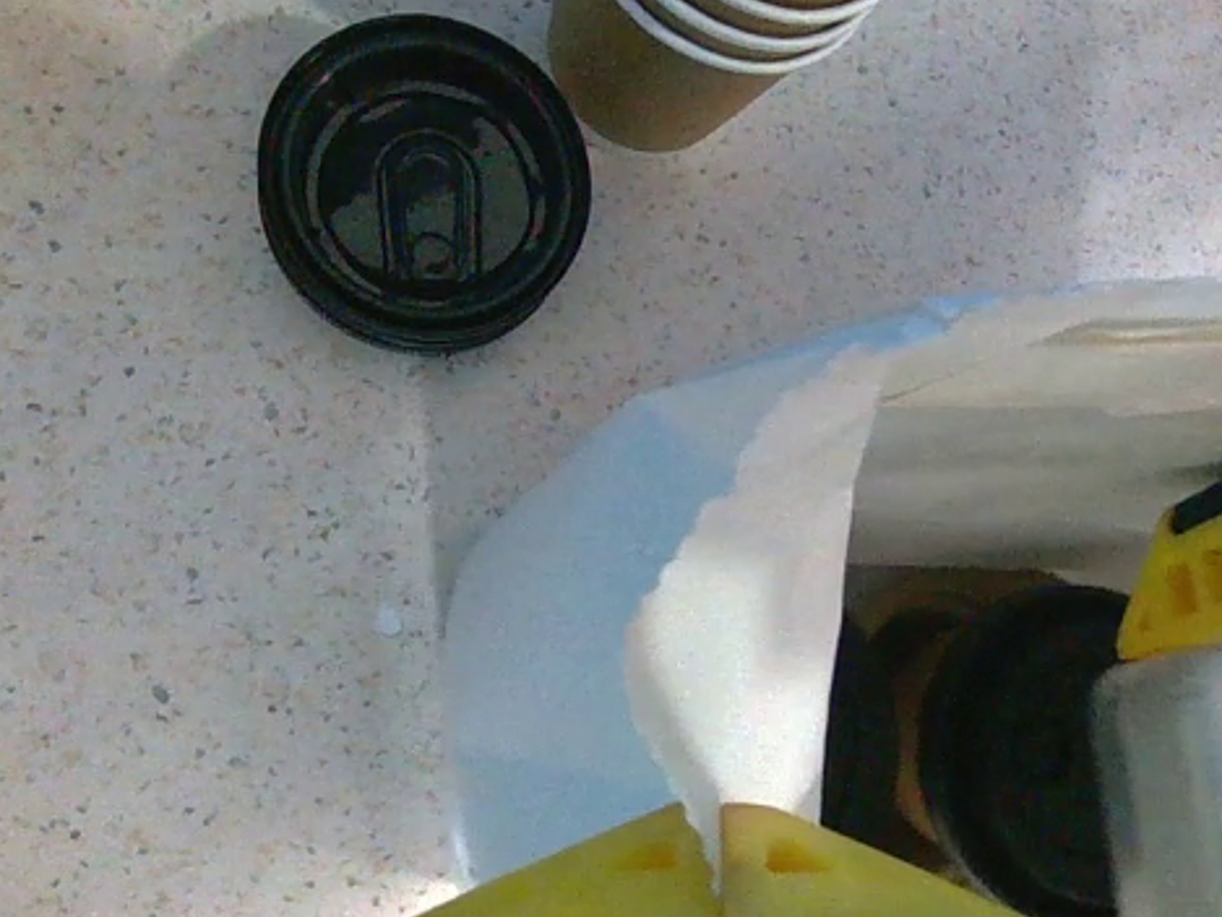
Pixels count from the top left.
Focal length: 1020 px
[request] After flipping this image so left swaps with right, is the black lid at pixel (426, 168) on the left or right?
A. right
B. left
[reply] A.
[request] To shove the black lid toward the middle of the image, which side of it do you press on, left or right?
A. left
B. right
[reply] A.
